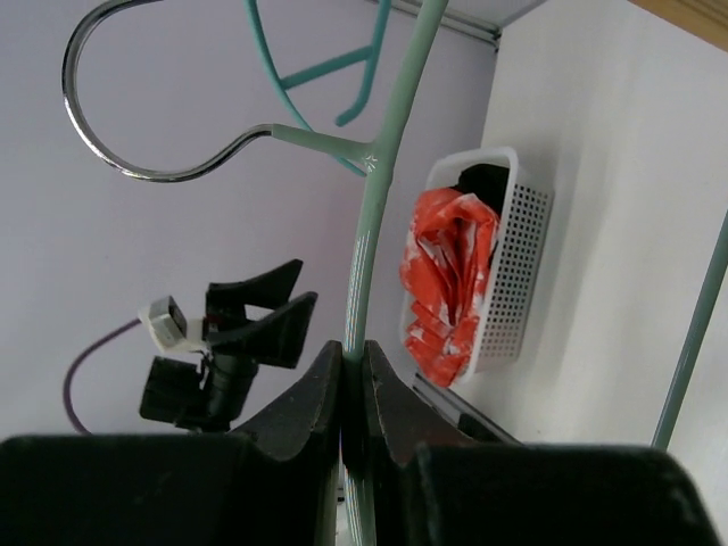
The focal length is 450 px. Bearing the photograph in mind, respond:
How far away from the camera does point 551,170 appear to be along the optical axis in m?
0.674

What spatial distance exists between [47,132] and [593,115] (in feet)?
2.769

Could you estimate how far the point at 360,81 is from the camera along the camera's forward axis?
86.0cm

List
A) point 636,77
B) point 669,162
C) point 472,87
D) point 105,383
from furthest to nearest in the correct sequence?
point 472,87 → point 105,383 → point 636,77 → point 669,162

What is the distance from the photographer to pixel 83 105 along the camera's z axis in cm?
73.2

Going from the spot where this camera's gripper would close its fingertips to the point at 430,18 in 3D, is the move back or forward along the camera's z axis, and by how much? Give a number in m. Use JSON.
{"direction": "back", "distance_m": 0.029}

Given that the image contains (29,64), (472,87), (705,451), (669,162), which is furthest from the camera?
(472,87)

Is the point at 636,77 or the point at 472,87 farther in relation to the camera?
the point at 472,87

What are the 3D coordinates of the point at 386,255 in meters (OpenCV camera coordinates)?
(0.046, -0.045, 0.932)

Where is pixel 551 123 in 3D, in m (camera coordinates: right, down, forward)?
(0.291, -0.239, 0.689)

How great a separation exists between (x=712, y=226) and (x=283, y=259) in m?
0.663

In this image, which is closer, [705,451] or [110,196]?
[705,451]

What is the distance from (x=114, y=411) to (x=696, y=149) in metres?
0.968

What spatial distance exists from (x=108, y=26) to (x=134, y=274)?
414mm

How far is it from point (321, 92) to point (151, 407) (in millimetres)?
625

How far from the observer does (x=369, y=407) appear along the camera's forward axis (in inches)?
3.41

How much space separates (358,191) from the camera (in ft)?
2.934

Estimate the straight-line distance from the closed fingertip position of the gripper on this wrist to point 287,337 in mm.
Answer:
340

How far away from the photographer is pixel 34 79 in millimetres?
707

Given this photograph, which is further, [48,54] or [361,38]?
[361,38]

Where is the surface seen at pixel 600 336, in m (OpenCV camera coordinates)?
(0.294, 0.074, 0.550)

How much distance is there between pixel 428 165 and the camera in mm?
929

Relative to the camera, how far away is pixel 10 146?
0.712 meters

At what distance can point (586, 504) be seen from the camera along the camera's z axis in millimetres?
31

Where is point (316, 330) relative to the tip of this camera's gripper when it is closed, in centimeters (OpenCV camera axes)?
(-9.3, 8.9, 76.3)

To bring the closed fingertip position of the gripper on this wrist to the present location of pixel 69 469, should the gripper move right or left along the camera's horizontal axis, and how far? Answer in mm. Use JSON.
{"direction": "left", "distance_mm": 18}

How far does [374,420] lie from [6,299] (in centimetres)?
89.8
